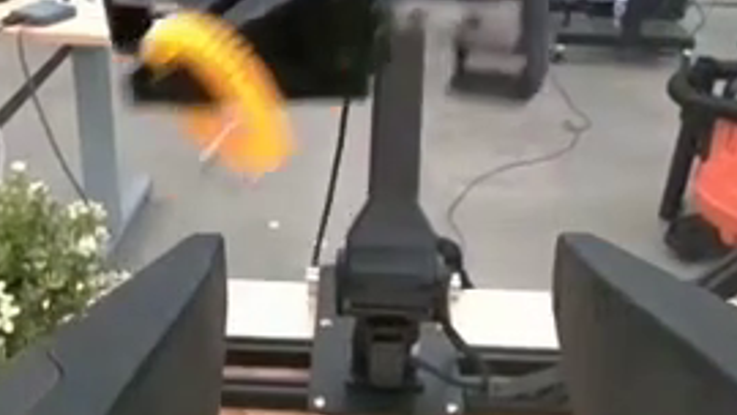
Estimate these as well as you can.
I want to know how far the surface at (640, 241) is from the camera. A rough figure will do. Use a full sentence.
From where the picture was taken, the surface at (640, 241) is about 2.7 m away.
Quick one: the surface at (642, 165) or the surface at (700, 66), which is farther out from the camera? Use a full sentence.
Comparing the surface at (642, 165) and the surface at (700, 66), the more distant object is the surface at (642, 165).
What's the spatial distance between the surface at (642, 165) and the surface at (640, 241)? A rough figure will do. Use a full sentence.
As the crow flies, the surface at (642, 165) to the surface at (640, 241) is 0.5 m.
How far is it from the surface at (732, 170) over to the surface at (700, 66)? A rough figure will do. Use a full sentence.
Going straight from the surface at (732, 170) to the surface at (700, 66) covers 0.3 m.
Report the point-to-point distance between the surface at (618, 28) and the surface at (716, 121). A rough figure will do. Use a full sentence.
The surface at (618, 28) and the surface at (716, 121) sit about 1.6 m from each other.
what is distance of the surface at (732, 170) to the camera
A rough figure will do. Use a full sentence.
The range from the camera to the surface at (732, 170) is 2.5 m.
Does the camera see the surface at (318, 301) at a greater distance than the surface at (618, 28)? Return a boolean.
False
